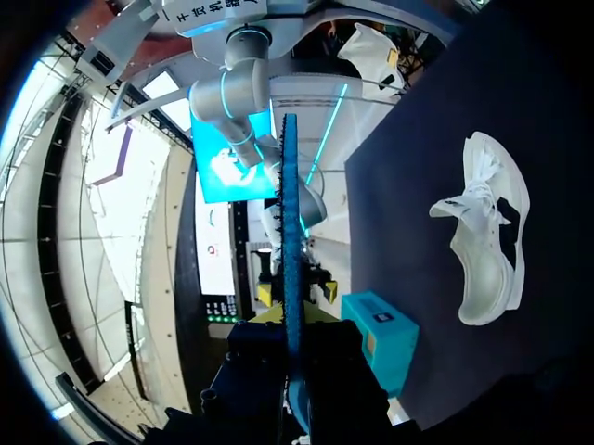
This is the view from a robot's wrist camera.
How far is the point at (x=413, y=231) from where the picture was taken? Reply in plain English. The point at (x=413, y=231) appears at a camera distance of 47.1 cm.
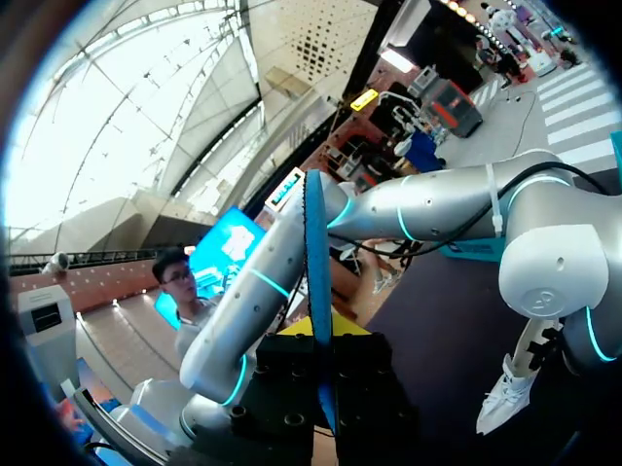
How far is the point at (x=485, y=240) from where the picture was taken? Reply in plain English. The point at (x=485, y=240) appears at a camera distance of 42.2 cm.
